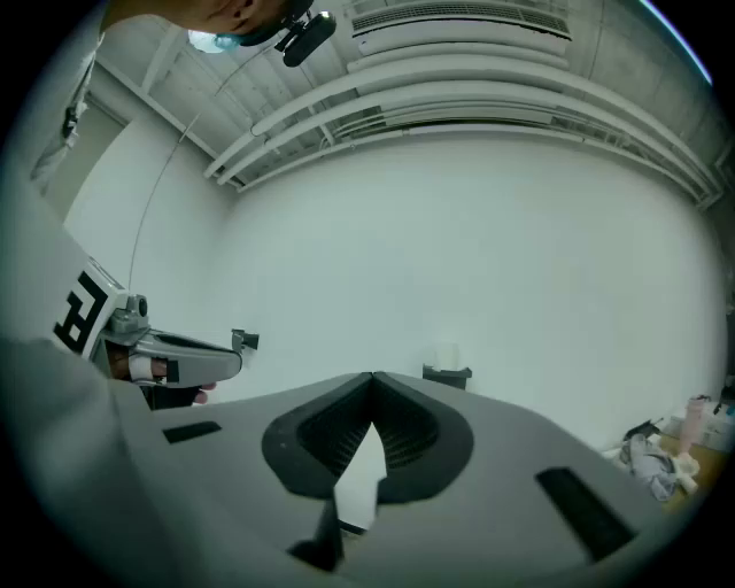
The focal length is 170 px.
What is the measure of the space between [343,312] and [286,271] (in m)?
0.530

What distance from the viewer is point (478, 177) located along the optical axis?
0.773 m

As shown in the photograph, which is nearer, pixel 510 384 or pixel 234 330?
pixel 510 384

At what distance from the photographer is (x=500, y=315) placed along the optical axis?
59.7cm

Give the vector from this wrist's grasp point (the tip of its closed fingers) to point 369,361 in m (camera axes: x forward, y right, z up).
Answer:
(0.633, 0.008, -0.265)

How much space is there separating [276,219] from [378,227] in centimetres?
94.2

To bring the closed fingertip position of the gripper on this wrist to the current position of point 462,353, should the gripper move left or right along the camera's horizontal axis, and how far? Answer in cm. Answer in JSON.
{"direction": "right", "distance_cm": 37.5}

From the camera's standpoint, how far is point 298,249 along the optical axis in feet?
3.568

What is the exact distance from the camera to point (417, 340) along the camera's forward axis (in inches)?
27.18

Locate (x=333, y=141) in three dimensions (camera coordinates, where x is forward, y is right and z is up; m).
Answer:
(1.140, -0.286, 1.200)

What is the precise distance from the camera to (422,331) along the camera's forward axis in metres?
0.694

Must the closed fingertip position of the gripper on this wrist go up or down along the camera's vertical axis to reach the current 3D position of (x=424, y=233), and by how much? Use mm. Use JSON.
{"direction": "up", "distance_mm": 328}

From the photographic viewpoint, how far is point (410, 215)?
33.85 inches

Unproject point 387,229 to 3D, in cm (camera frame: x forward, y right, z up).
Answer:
(88.5, 9.8, 32.2)

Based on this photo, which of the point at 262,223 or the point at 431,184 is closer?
the point at 431,184

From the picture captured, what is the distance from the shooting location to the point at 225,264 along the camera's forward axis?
145.2 centimetres

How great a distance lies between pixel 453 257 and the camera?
28.60 inches

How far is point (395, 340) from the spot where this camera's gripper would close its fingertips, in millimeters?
649

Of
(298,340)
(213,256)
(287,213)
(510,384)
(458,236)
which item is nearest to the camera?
(510,384)

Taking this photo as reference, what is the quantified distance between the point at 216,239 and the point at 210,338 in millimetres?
1198

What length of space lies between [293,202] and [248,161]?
0.790 m

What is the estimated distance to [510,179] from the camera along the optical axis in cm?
70.1

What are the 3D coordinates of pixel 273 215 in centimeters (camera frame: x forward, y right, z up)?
(132.6, -82.2, 64.6)

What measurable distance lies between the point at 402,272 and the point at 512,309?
19.73 inches

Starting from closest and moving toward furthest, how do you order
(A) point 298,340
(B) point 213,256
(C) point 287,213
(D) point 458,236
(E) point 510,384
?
(E) point 510,384 < (D) point 458,236 < (A) point 298,340 < (C) point 287,213 < (B) point 213,256

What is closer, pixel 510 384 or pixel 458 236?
pixel 510 384

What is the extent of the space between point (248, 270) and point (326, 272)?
2.654 feet
